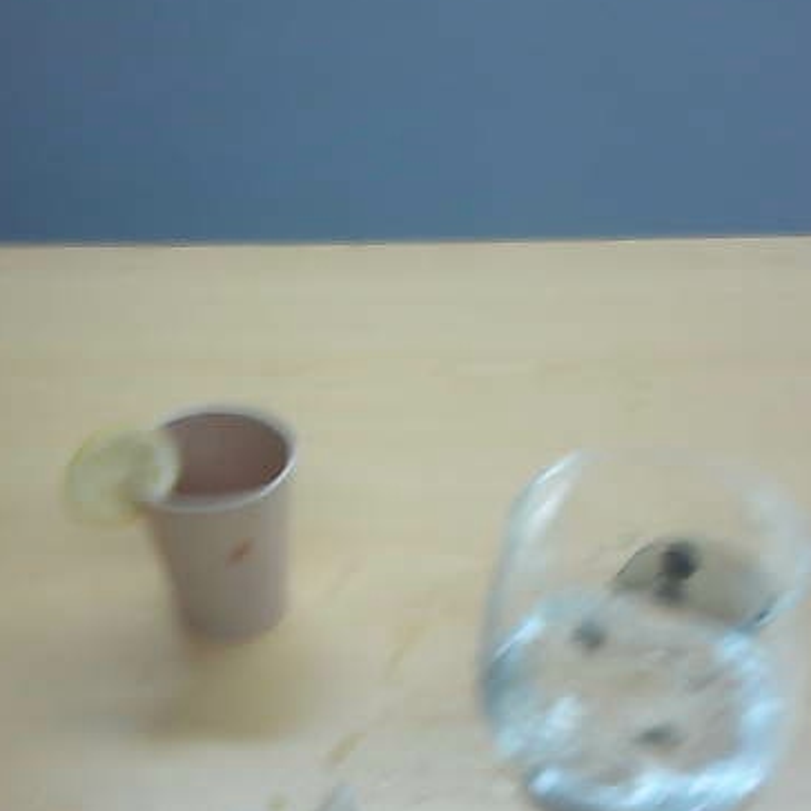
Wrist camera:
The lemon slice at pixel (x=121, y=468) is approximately 1.8in in width.
